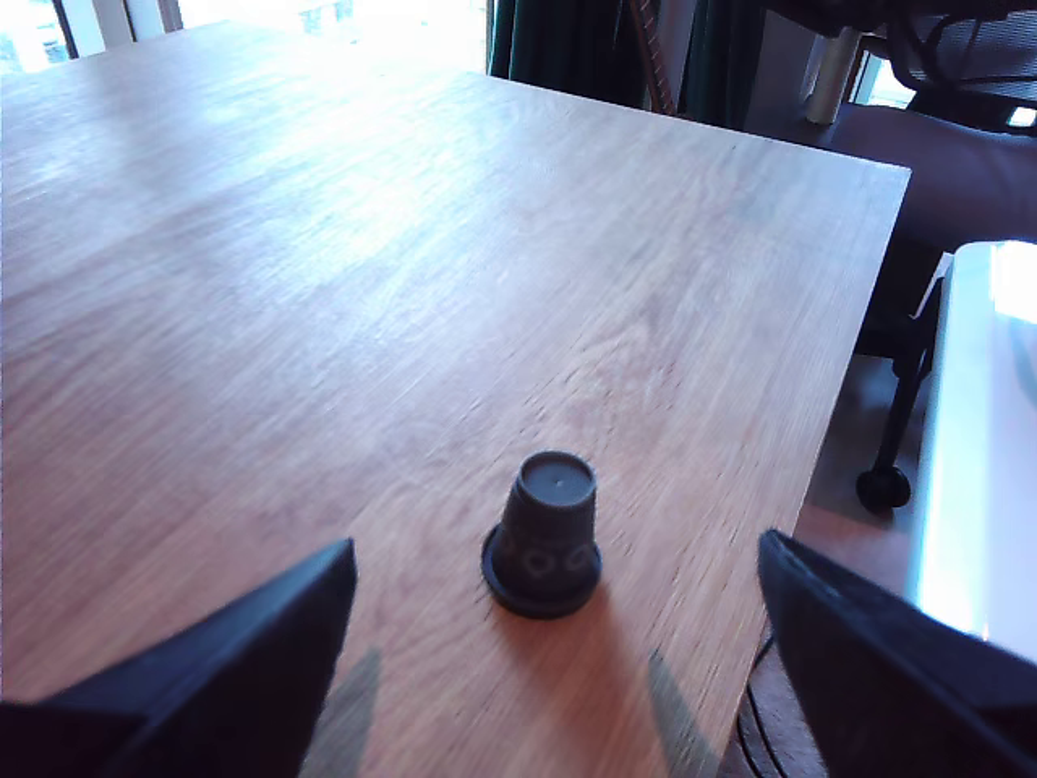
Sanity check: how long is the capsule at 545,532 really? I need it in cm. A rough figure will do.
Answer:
5 centimeters
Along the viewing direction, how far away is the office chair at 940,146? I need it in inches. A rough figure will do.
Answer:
42 inches
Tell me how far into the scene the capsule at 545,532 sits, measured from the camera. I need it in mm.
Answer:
199 millimeters
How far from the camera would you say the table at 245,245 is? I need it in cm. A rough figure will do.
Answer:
37 centimeters
